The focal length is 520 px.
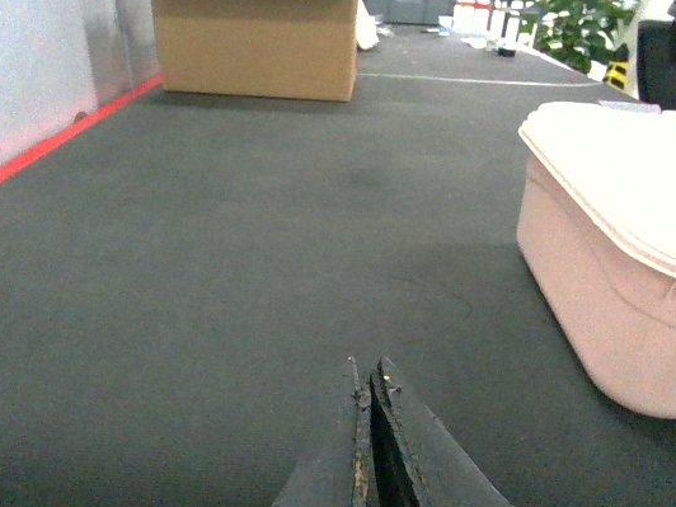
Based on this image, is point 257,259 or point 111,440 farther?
point 257,259

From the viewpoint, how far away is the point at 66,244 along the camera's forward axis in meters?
0.581

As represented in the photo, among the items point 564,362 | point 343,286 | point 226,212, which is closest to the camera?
point 564,362

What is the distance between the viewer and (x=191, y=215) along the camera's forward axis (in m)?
0.662

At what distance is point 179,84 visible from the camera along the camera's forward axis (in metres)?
1.210

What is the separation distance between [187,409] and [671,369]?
34.3 centimetres

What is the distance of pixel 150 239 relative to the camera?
601 mm

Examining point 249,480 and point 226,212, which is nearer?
point 249,480

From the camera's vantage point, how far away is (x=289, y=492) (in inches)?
2.58

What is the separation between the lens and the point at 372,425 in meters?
0.088

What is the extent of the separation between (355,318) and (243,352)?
111 millimetres

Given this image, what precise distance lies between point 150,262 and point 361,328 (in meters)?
0.248

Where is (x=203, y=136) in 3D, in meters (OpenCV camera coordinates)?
(-0.248, -0.216, 0.949)

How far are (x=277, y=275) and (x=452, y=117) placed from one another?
2.456 ft

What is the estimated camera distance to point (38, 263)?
1.787 ft

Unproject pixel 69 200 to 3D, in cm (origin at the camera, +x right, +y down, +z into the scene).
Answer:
(-36.4, -7.2, 68.6)

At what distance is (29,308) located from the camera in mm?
475

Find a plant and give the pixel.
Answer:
(585, 4)
